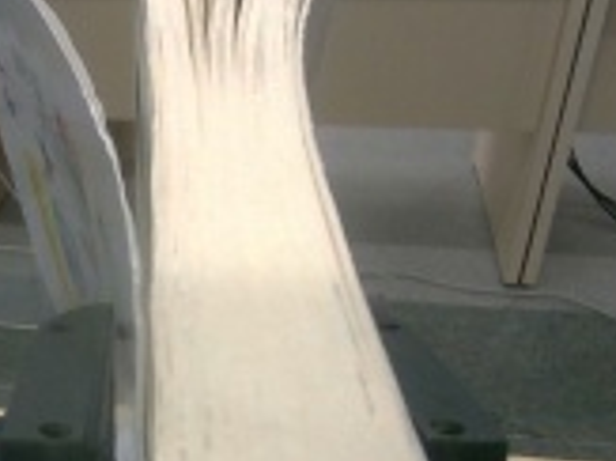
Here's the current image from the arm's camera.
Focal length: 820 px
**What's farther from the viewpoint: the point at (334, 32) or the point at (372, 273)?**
point at (372, 273)

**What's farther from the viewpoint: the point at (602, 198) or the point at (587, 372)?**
point at (602, 198)

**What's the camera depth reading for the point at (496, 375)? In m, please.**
1.51

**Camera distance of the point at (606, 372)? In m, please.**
1.55

